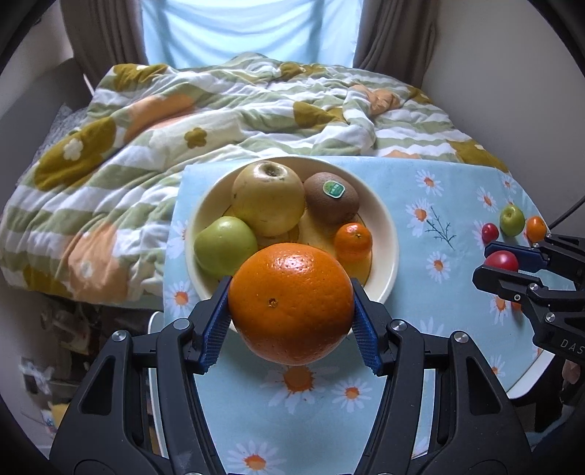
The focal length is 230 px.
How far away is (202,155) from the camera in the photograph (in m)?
0.565

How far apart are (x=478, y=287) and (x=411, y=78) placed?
1.526m

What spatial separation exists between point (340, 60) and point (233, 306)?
161.4 centimetres

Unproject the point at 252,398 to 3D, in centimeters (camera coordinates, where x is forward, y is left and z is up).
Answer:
(14.8, 3.3, -15.0)

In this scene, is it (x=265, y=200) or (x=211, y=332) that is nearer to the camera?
(x=211, y=332)

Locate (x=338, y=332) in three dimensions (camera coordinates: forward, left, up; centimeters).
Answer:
(8.3, -1.9, -4.5)

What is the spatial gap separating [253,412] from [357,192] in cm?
24.4

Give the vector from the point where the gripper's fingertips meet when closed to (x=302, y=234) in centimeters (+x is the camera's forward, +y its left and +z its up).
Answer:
(10.1, -1.2, 2.4)

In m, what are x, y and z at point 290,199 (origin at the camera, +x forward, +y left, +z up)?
(0.196, 0.000, 0.021)

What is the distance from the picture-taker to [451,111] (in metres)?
0.891

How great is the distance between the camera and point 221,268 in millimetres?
168

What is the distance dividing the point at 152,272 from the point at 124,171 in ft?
1.038

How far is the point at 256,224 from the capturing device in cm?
19.6

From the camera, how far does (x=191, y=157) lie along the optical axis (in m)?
0.558

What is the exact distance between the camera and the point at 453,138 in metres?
0.648

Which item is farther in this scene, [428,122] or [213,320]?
[428,122]

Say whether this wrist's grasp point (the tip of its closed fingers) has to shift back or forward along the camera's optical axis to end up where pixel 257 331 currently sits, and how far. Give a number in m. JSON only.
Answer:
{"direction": "back", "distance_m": 0.050}

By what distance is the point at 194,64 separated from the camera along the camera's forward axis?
1048 mm

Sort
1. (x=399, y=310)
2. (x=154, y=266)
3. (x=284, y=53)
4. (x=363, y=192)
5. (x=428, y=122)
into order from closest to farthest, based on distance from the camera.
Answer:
(x=399, y=310), (x=363, y=192), (x=154, y=266), (x=428, y=122), (x=284, y=53)

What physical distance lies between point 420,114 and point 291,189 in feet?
2.976

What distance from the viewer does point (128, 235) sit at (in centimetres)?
41.9

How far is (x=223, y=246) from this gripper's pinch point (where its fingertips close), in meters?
0.066

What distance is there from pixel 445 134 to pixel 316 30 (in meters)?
1.001

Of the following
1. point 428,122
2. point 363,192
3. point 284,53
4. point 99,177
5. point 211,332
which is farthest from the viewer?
point 284,53

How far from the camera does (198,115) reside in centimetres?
58.7

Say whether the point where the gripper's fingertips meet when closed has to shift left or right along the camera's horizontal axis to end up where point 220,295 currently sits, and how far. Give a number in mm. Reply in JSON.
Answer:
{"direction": "left", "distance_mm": 31}

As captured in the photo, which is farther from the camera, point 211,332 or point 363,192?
point 363,192
